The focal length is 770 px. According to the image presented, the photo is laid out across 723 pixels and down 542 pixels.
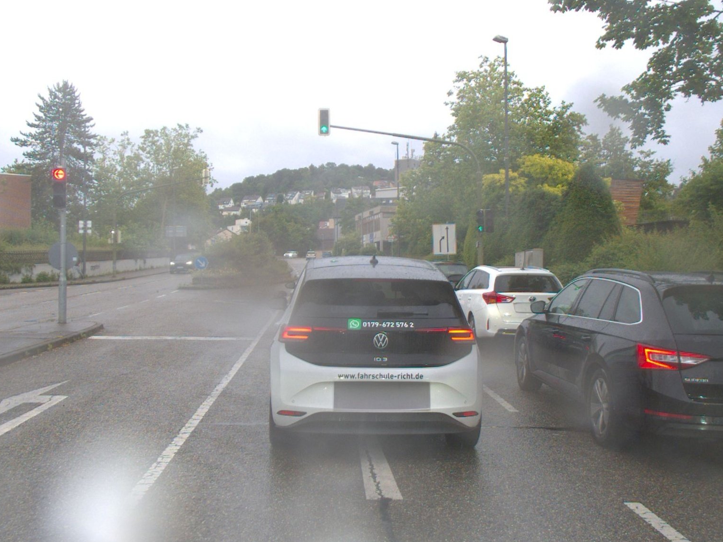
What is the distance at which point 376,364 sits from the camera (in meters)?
5.79

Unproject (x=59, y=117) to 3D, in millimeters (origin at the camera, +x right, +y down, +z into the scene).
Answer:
(-30920, -15059, 77832)

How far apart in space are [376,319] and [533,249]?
73.3 ft

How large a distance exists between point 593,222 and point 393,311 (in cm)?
2132

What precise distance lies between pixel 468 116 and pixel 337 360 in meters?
49.8

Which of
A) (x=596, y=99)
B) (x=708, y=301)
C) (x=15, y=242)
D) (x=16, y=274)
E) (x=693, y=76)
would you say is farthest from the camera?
(x=15, y=242)

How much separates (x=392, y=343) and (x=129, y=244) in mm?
61672

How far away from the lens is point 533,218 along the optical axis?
29.3m

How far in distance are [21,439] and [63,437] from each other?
354mm

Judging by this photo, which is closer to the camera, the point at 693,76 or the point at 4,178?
the point at 693,76

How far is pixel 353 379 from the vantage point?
229 inches

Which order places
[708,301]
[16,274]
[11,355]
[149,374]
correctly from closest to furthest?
1. [708,301]
2. [149,374]
3. [11,355]
4. [16,274]

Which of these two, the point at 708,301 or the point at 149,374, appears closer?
the point at 708,301

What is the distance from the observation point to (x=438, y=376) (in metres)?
5.86

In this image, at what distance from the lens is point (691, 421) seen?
5742 mm

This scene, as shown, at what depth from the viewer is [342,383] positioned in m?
5.82

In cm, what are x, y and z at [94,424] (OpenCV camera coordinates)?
(-250, 137, 716)

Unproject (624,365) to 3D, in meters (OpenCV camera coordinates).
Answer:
(2.07, 0.71, 6.10)

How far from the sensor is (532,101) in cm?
5768

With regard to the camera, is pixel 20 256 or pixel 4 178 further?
pixel 4 178

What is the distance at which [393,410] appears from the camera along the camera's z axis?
581 centimetres

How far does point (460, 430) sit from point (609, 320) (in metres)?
1.77

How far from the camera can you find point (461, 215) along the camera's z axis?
43.9 metres
